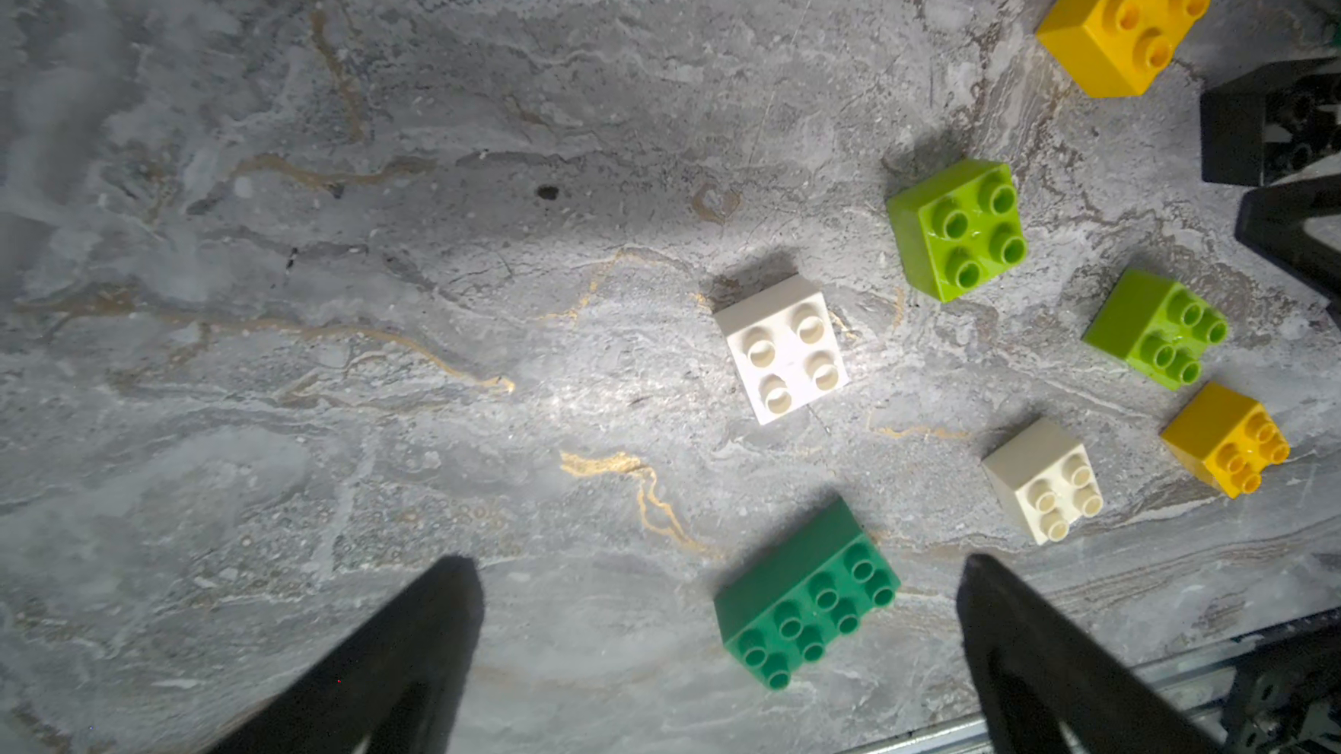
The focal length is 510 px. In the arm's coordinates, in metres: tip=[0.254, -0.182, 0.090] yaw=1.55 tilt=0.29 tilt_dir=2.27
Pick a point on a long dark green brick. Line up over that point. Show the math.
Long dark green brick: pixel (808, 593)
Spot straight below the gripper: (667, 393)
Offset right in the image ≈ 0.048 m
Offset up in the image ≈ -0.072 m
Image right, in the arm's axes = (cos(yaw), sin(yaw)) = (cos(1.55), sin(1.55)) = (0.021, 1.000)
Image up, in the arm's axes = (-sin(yaw), cos(yaw)) = (-1.000, 0.021)
Move = offset right · image right + offset up · image up = 0.048 · (0.021, 1.000) + (-0.072) · (-1.000, 0.021) = (0.073, 0.046) m
Goal = tip + move = (0.254, -0.182) + (0.073, 0.046) = (0.327, -0.136) m
Length of the move = √(0.073² + 0.046²) = 0.086 m
Lined up before moving (within 0.02 m)? 0.086 ≥ 0.02, so no
